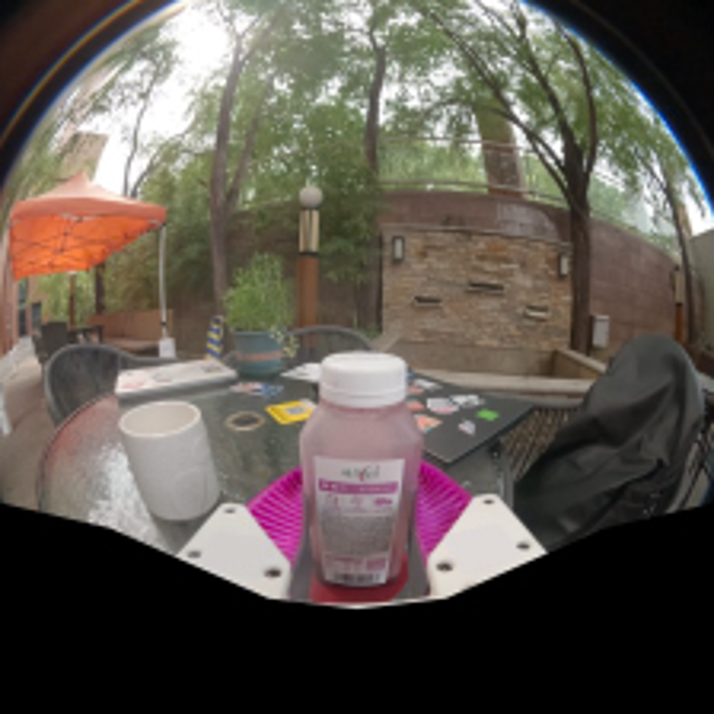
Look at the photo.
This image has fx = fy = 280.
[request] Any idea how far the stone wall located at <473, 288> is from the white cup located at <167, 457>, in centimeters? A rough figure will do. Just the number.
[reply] 337
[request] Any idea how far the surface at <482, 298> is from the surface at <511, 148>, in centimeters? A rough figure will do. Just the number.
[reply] 233
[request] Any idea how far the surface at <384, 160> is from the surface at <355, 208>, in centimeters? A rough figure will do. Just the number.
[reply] 96
